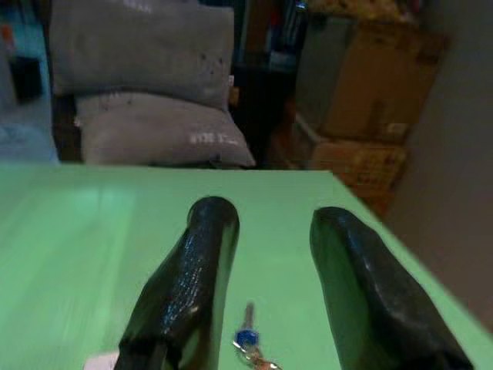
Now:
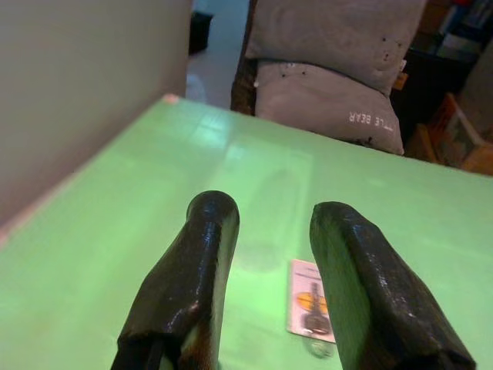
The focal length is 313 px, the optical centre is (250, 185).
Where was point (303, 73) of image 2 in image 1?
[129, 103]
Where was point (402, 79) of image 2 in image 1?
[236, 93]
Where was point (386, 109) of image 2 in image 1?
[227, 125]
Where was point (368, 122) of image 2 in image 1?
[211, 140]
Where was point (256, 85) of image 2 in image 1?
[77, 124]
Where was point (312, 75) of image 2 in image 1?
[139, 104]
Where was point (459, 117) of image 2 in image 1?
[297, 120]
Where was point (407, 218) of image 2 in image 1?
[248, 238]
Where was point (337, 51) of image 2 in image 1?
[160, 74]
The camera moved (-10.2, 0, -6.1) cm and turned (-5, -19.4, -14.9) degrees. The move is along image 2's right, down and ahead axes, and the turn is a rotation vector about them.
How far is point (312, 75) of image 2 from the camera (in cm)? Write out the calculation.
Same point in image 1: (139, 104)
Lens distortion: small
Without the rotation = (139, 104) rotated by (5, 19.4, 14.9) degrees = (274, 67)
Shift in x = 274 - 312 = -38 px
Pixels from centre = 274 - 250 = 24 px
Depth = (focal length * move right - pixels from centre * move ahead) / shift = (313 * (-10.2) - 24 * (-6.1)) / (-38) = (-3192.6 - (-146.4)) / (-38) = -3046.2 / (-38) = 80.2 cm
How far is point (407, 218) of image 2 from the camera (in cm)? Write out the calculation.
Same point in image 1: (248, 238)
Lens distortion: small
Without the rotation = (248, 238) rotated by (5, 19.4, 14.9) degrees = (345, 224)
Shift in x = 345 - 407 = -62 px
Pixels from centre = 345 - 250 = 95 px
Depth = (focal length * move right - pixels from centre * move ahead) / shift = (313 * (-10.2) - 95 * (-6.1)) / (-62) = (-3192.6 - (-579.5)) / (-62) = -2613.1 / (-62) = 42.1 cm
